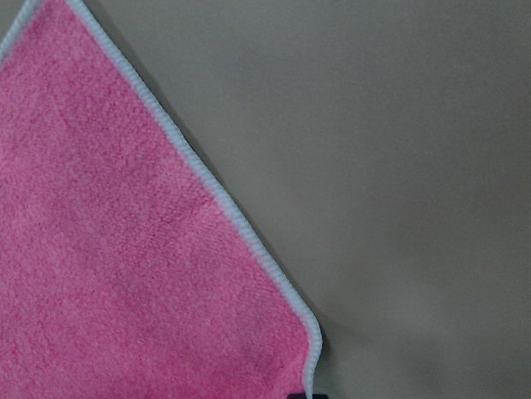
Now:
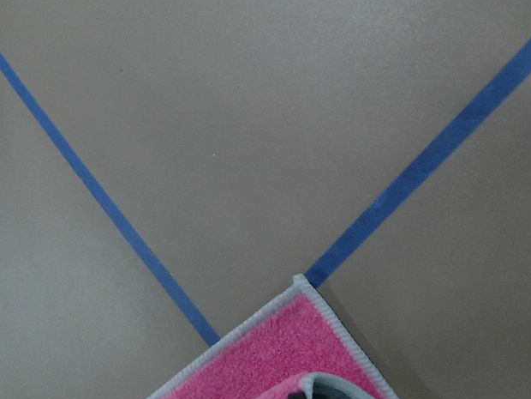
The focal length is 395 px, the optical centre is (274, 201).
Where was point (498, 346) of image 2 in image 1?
[244, 24]
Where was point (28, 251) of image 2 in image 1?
out of view
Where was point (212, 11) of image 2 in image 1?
out of view
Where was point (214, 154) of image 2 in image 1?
out of view
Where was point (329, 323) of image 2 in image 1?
[87, 27]
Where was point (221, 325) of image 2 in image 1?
out of view
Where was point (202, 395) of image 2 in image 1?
out of view
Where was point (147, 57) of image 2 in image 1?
out of view
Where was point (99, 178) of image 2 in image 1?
out of view
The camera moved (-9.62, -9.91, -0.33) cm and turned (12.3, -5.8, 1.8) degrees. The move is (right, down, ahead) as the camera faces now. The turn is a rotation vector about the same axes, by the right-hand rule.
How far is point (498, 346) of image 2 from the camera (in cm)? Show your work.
Same point in image 1: (244, 24)
Lens distortion: small
Corrected for the turn = (244, 24) rotated by (-12.3, 5.8, -1.8) degrees = (281, 119)
Disparity in y = 119 - 346 = -227 px
Pixels from centre = 119 - 201 = -82 px
Depth = (focal length × move down - pixels from centre × move ahead) / disparity = (395 × (-9.91) - (-82) × (-0.33)) / (-227) = (-3914.45 - 27.06) / (-227) = -3941.51 / (-227) = 17.4 cm
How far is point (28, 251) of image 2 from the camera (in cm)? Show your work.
Same point in image 1: out of view, so can't triangulate
Depth by eye ≈ 31.1 cm
